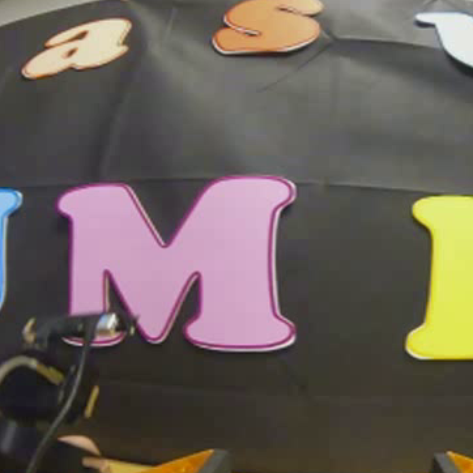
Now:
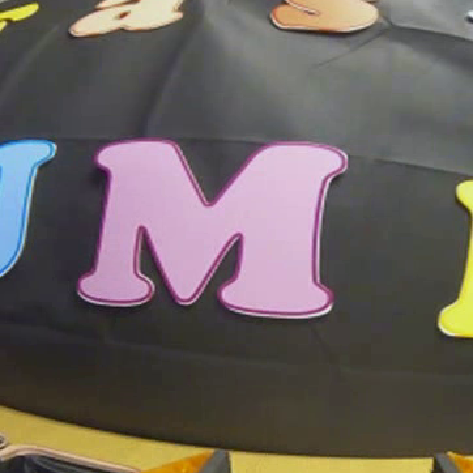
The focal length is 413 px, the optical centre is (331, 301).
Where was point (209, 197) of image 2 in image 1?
[165, 238]
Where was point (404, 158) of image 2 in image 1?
[356, 180]
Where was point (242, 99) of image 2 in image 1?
[188, 134]
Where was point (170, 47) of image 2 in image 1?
[116, 84]
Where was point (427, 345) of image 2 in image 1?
[398, 369]
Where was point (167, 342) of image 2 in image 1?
[144, 378]
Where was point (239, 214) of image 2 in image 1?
[195, 253]
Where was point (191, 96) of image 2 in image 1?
[139, 135]
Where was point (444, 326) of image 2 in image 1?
[413, 349]
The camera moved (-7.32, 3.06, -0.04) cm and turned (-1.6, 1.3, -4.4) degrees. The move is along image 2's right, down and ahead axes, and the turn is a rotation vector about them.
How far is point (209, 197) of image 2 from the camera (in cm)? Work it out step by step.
Same point in image 1: (165, 238)
Lens distortion: too large to triangulate
Depth: about 58.8 cm
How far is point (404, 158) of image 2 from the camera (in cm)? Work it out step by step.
Same point in image 1: (356, 180)
Lens distortion: too large to triangulate
Depth: about 62.4 cm
